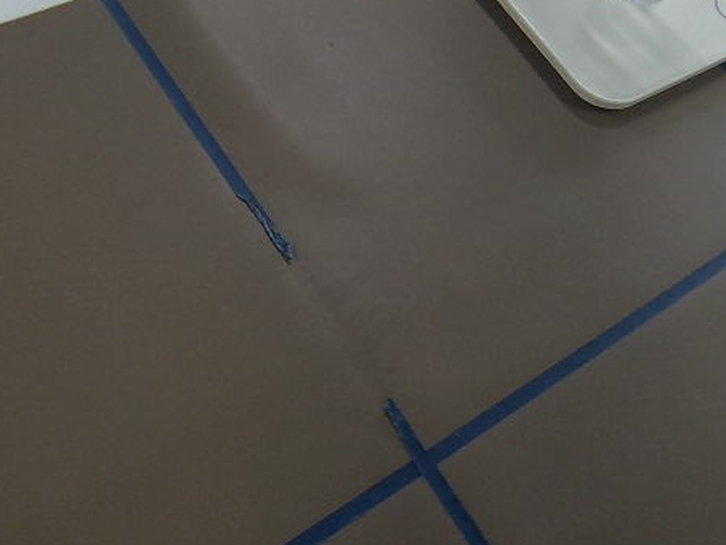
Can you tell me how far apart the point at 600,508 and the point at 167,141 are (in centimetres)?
34.4

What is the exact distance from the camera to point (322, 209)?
18.74 inches

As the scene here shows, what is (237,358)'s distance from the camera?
42.3cm

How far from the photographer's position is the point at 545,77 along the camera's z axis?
56.1cm

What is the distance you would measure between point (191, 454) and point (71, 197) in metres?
0.174

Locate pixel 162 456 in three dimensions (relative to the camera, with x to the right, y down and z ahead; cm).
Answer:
(-10.6, 9.7, 39.1)

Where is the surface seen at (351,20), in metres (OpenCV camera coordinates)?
(-0.008, -0.185, 0.554)

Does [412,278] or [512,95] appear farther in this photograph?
[512,95]

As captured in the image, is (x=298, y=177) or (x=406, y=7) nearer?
(x=298, y=177)

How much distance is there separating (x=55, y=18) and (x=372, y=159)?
23.6 cm

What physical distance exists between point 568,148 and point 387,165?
0.443ft

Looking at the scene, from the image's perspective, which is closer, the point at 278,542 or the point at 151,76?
the point at 278,542

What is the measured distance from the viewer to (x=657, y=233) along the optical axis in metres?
0.512

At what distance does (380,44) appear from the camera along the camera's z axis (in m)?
0.548

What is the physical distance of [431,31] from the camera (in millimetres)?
562

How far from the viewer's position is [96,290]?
42.7cm

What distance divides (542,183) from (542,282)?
0.254 feet

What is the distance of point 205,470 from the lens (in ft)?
1.285

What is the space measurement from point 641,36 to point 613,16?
27mm

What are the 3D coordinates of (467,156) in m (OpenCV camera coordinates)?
(0.071, -0.080, 0.515)

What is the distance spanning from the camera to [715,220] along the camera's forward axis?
0.526 m

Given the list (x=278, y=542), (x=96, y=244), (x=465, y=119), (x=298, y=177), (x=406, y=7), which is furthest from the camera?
(x=406, y=7)

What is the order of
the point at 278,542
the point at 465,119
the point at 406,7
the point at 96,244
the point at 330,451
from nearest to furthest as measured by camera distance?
the point at 278,542
the point at 330,451
the point at 96,244
the point at 465,119
the point at 406,7
